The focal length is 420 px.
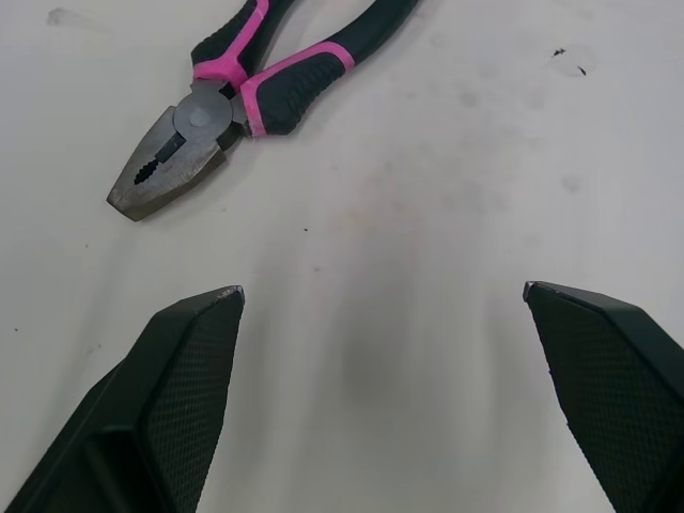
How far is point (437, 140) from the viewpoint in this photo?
16.9cm

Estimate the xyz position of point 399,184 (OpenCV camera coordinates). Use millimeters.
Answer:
(22, -29, 165)

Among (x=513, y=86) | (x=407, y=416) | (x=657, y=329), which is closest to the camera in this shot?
(x=657, y=329)

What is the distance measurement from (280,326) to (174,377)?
86 millimetres

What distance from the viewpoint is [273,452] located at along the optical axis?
0.14 metres

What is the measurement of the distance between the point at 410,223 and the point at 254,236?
5.9cm

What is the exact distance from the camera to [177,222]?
0.16 m

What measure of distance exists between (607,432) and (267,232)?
0.12 meters

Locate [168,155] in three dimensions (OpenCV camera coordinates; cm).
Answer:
(-6.2, -3.6, 14.9)

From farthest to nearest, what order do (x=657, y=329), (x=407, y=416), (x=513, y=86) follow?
(x=513, y=86)
(x=407, y=416)
(x=657, y=329)

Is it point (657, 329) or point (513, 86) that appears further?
point (513, 86)

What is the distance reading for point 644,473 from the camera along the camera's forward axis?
0.06m

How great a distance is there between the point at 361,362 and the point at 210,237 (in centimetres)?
7.3

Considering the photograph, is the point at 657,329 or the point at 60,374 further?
the point at 60,374

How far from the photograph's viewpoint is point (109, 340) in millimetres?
149

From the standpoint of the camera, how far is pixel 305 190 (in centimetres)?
16.4

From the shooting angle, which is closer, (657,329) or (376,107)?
(657,329)

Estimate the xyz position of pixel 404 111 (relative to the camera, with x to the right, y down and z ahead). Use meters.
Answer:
(0.025, -0.060, 0.172)

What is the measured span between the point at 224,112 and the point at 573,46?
150 mm

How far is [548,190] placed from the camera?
0.16 meters

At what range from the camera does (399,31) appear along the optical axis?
0.18 meters

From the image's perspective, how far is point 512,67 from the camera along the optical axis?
0.579ft
